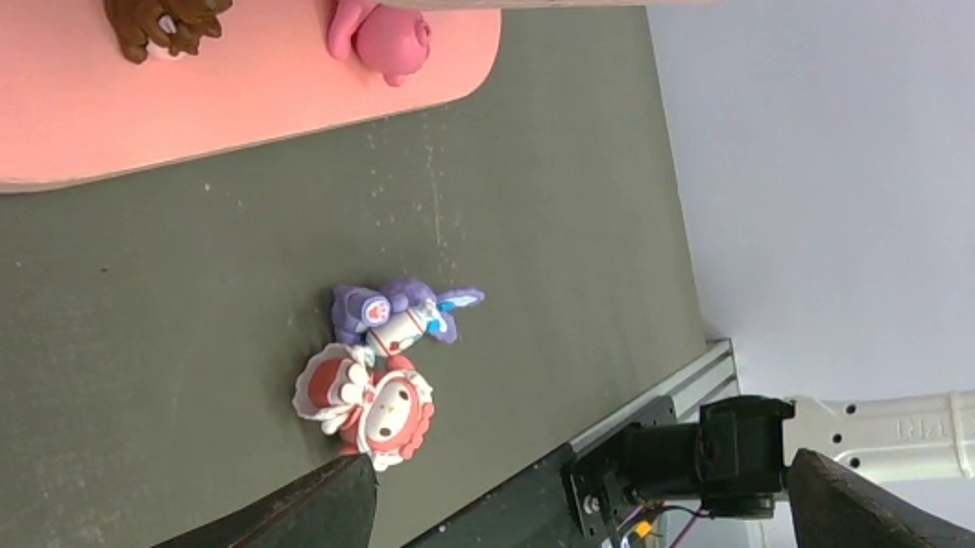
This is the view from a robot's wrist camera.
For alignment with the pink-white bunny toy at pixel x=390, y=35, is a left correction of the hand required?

yes

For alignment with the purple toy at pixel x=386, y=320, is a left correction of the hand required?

yes

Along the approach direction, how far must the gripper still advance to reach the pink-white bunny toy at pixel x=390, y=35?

25.2 cm

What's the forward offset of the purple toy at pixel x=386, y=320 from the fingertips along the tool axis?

16.0 cm

